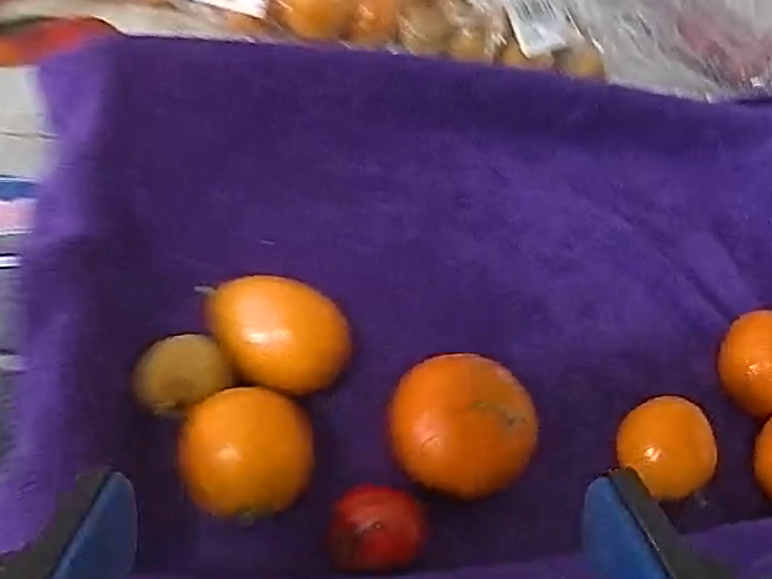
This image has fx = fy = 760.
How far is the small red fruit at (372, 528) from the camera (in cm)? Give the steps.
Real size: about 2.4 cm
Opposite edges: (330, 528), (426, 528)
Apparent size = 426 - 330 = 96 px
Depth = focal length * real size / apparent size = 760 * 2.4 / 96 = 19.0 cm
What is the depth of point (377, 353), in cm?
23.8
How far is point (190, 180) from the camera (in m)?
0.255
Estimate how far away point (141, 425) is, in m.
0.194
